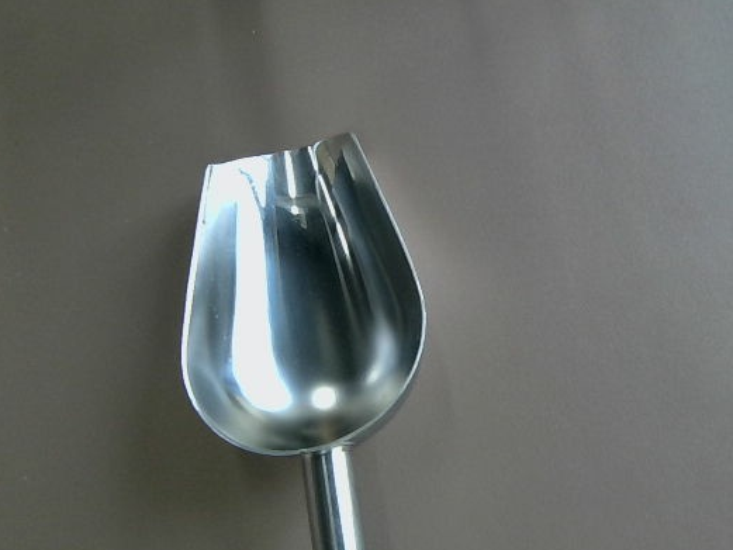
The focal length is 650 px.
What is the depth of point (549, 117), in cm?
30.8
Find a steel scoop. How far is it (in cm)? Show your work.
Location: (304, 317)
Endpoints: (182, 352), (406, 384)
Apparent size = √((406 − 182)² + (384 − 352)²) = 226 px
Real size ≈ 8.8 cm
Distance = focal length × real size / apparent size = 650 × 8.8 / 226 = 25.3 cm
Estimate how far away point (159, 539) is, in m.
0.279
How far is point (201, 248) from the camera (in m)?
0.272
